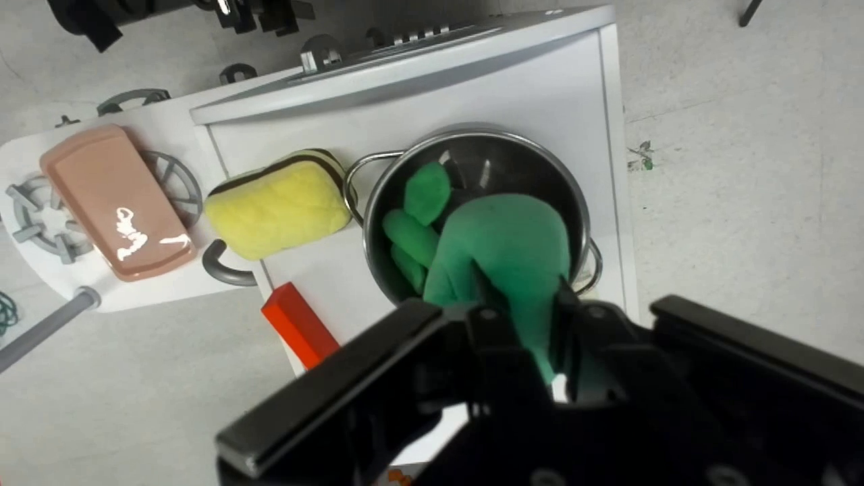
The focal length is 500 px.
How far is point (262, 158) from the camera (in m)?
0.31
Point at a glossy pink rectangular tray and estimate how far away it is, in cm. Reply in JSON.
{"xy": [111, 196], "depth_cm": 71.9}
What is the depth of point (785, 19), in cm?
96.3
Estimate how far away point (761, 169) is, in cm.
107.8
